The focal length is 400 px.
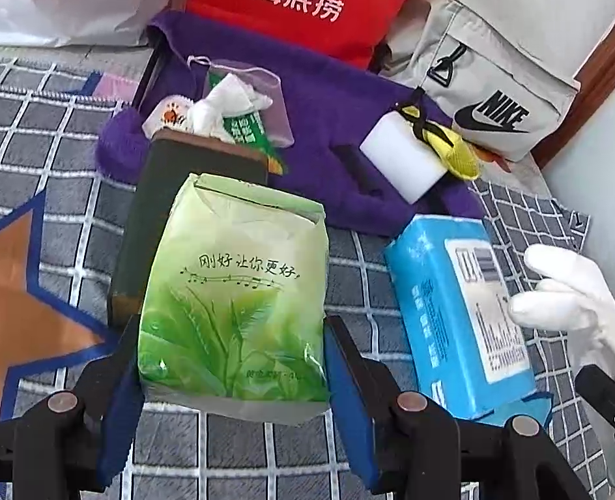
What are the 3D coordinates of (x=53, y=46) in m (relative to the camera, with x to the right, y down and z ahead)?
(-0.242, -0.200, 0.297)

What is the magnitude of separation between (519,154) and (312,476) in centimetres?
56.3

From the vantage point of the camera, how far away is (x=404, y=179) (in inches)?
15.06

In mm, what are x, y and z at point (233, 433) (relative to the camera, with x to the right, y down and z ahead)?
(-40, 110, 219)

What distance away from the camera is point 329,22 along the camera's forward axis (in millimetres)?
388

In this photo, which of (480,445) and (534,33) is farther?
(534,33)

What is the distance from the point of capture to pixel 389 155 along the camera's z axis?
0.381 m

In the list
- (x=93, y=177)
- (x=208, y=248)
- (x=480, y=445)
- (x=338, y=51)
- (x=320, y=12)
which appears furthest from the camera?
(x=338, y=51)

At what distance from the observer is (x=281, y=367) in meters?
0.105

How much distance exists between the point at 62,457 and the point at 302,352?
0.224ft

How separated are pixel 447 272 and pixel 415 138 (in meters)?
0.146

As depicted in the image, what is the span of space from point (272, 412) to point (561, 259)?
18.0 centimetres

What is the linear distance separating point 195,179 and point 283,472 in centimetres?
18.6

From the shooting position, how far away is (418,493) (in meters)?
0.058

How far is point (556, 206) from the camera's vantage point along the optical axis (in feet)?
1.851

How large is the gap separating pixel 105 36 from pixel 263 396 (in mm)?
365

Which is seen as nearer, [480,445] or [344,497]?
[480,445]

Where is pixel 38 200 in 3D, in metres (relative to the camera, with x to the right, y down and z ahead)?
(-0.185, -0.033, 0.231)

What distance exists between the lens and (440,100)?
0.474m

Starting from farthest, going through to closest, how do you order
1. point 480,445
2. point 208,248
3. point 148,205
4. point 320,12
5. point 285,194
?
1. point 320,12
2. point 148,205
3. point 285,194
4. point 208,248
5. point 480,445

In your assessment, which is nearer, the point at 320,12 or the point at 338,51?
the point at 320,12

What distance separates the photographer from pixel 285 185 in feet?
0.954

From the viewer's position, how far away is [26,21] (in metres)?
0.253
